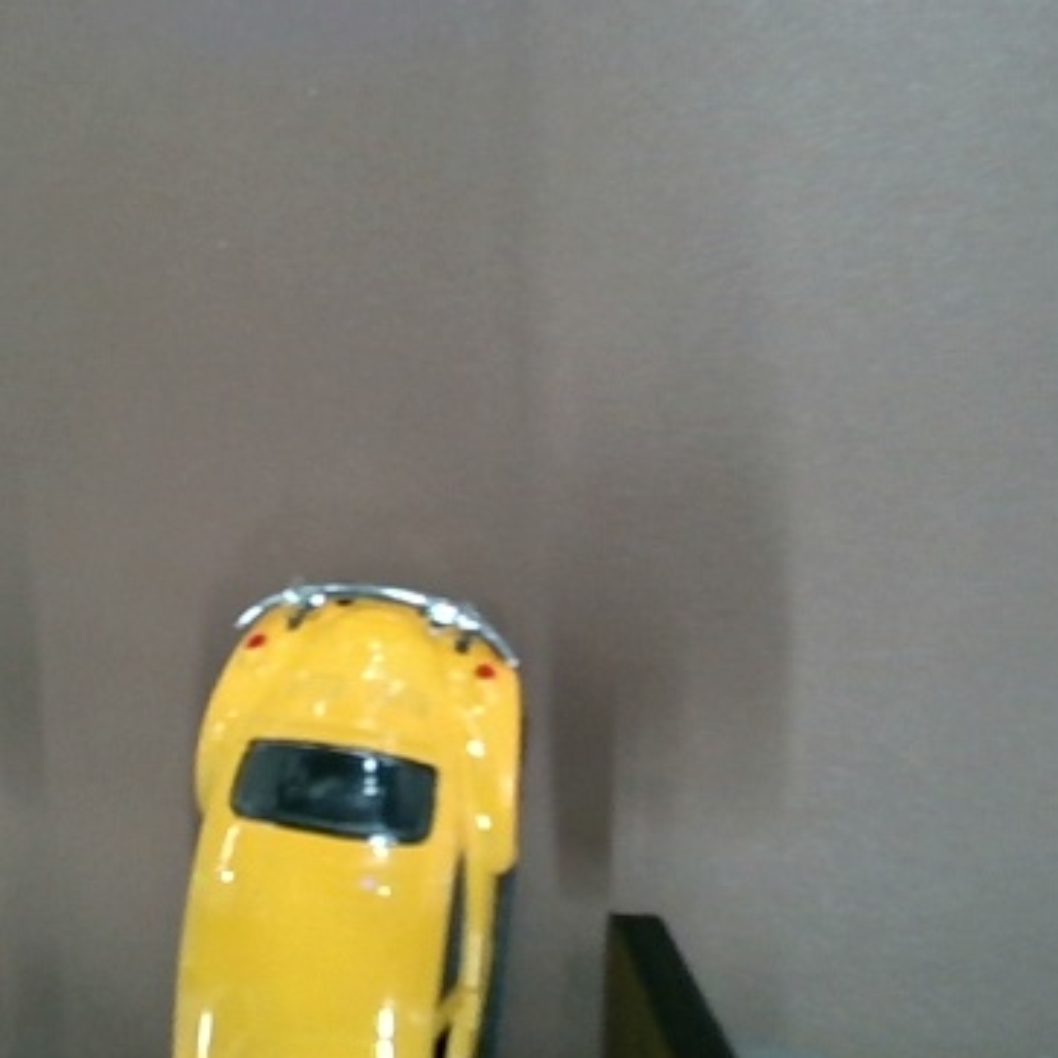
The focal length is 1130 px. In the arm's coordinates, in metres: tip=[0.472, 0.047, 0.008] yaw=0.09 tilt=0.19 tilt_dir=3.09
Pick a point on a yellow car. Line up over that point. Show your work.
Yellow car: at (362, 718)
Going straight down, the gripper lands at: (305, 945)
Error right in the picture ≈ 0.010 m
Error up in the picture ≈ 0.036 m
Picture right, in the arm's axes = (cos(yaw), sin(yaw)) = (cos(0.09), sin(0.09)) = (0.996, 0.090)
Picture up, in the arm's axes = (-sin(yaw), cos(yaw)) = (-0.090, 0.996)
Move = error right × picture right + error up × picture up = 0.010 × (0.996, 0.090) + 0.036 × (-0.090, 0.996) = (0.007, 0.037) m
Goal = tip + move = (0.472, 0.047) + (0.007, 0.037) = (0.479, 0.084) m
Length of the move = √(0.007² + 0.037²) = 0.038 m
Already lined up (within 0.02 m)? 0.038 ≥ 0.02, so no
